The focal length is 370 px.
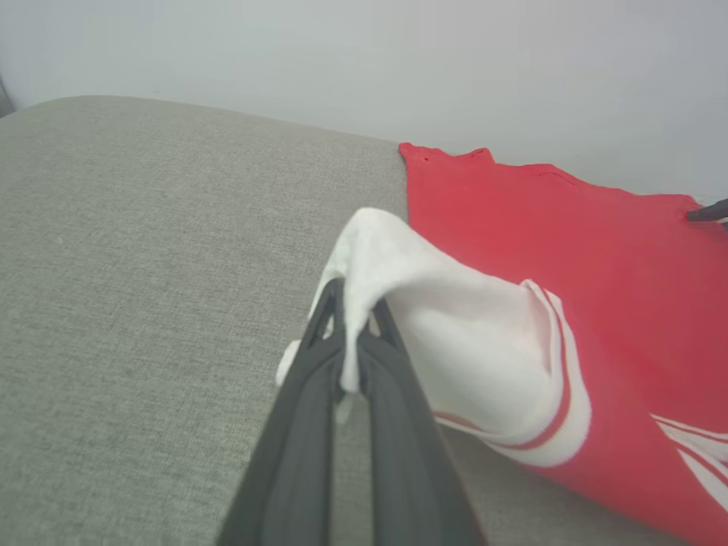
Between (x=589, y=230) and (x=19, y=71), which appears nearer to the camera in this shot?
(x=589, y=230)

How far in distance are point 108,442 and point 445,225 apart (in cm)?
24.3

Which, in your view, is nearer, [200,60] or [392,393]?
[392,393]

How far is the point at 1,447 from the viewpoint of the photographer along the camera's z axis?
0.144 m

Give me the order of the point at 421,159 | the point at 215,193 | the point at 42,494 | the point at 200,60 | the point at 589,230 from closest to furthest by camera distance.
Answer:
the point at 42,494
the point at 215,193
the point at 589,230
the point at 421,159
the point at 200,60

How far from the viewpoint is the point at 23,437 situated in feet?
0.484

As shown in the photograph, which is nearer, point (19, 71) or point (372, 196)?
point (372, 196)

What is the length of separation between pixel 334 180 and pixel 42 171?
22.1 cm

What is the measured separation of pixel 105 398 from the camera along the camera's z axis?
0.534 ft

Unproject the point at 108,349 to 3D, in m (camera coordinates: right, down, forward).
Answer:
(-0.121, 0.036, 0.178)

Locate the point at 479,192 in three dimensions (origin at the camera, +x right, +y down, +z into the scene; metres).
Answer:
(0.108, -0.076, 0.344)

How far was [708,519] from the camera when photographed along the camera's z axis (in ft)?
0.463

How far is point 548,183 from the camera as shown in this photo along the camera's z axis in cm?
38.2

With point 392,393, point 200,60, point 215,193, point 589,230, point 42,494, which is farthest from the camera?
point 200,60

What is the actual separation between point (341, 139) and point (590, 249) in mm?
262

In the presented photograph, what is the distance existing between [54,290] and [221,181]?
0.441 feet

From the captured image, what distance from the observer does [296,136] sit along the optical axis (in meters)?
0.383

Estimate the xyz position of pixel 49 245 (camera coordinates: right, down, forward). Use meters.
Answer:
(-0.187, -0.016, 0.218)

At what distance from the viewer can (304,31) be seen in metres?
0.501

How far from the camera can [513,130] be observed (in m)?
0.561

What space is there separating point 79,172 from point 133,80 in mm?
406

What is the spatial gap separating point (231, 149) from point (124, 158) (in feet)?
0.278

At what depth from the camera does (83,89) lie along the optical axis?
59.5 cm
